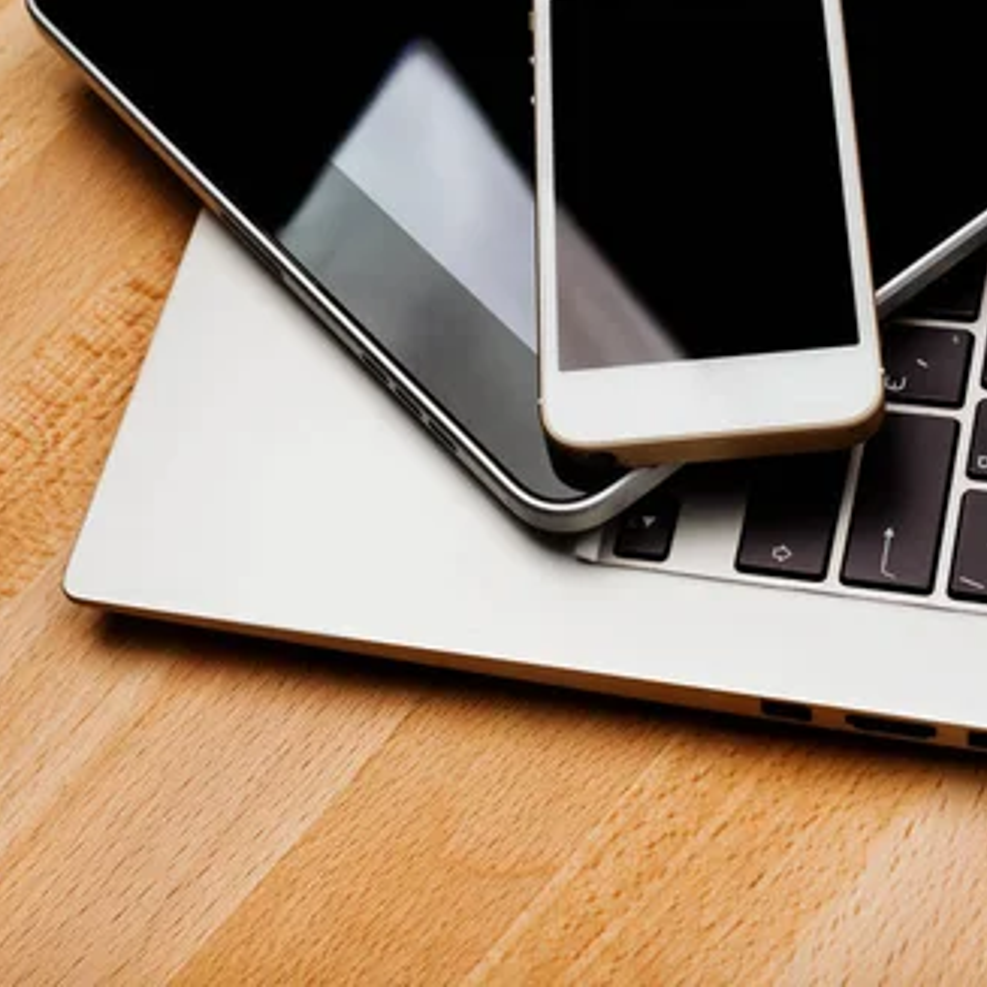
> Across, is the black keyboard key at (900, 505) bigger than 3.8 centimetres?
no
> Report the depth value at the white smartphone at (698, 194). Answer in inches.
about 18.5 inches
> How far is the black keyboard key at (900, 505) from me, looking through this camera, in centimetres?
about 45.2 centimetres
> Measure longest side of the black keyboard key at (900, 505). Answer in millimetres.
about 30 millimetres
